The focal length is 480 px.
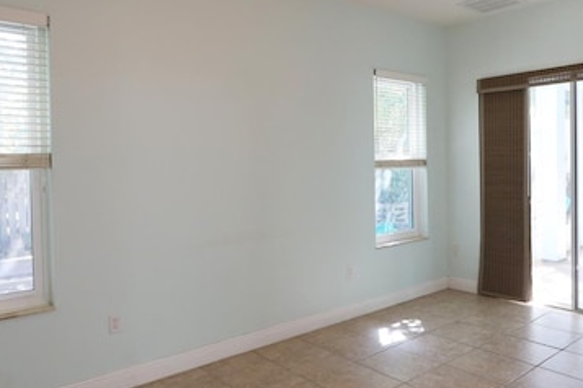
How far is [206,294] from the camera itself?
341 cm

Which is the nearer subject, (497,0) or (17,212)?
(17,212)

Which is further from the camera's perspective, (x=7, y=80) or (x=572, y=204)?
(x=572, y=204)

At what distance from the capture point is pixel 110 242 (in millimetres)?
2968

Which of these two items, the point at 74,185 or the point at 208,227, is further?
the point at 208,227

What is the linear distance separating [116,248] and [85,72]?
108 cm

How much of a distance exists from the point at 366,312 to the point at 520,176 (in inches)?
78.1

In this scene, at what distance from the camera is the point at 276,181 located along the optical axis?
378cm

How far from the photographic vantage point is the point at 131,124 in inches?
119

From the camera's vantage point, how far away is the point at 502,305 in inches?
182

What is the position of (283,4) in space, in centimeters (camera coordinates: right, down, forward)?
(-7, -151, 375)

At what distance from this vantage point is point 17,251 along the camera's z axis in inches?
108

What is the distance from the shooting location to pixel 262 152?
3.68 metres

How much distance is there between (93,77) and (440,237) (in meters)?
3.81

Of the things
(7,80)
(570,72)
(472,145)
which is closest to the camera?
(7,80)

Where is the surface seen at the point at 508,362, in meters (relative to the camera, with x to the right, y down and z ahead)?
(1.50, 1.16, 3.33)

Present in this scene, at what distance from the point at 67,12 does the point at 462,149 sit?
3.92m

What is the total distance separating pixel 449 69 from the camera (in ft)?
16.9

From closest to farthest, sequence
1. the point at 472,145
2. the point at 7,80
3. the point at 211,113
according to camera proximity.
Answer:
1. the point at 7,80
2. the point at 211,113
3. the point at 472,145

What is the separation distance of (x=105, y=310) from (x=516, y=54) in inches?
166

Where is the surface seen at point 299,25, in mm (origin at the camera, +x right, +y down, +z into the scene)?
(66, -1380, 3866)

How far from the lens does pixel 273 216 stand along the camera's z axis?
3762 mm

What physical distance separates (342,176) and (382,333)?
1358mm
